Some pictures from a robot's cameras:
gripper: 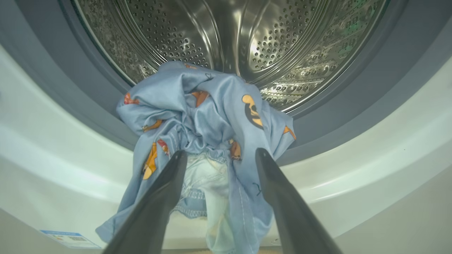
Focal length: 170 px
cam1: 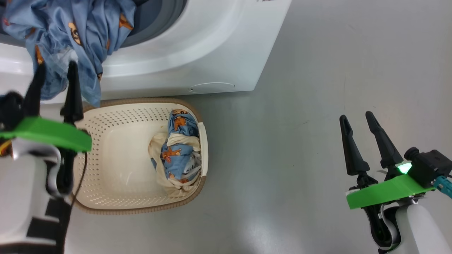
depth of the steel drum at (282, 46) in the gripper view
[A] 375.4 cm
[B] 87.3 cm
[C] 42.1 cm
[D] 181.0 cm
C
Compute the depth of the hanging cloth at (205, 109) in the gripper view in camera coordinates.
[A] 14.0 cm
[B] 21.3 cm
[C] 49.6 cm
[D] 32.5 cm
A
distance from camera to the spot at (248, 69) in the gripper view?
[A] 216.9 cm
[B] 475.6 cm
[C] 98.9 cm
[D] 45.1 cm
D
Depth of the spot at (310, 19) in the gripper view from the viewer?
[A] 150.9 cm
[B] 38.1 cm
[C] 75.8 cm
B
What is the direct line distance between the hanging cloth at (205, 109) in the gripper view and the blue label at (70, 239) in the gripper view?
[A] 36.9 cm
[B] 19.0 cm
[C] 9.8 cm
A
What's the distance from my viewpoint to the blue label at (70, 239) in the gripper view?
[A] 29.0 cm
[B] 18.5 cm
A
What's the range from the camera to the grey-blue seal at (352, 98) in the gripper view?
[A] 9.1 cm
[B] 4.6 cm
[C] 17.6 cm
C
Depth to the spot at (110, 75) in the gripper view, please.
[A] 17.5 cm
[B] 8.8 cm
A
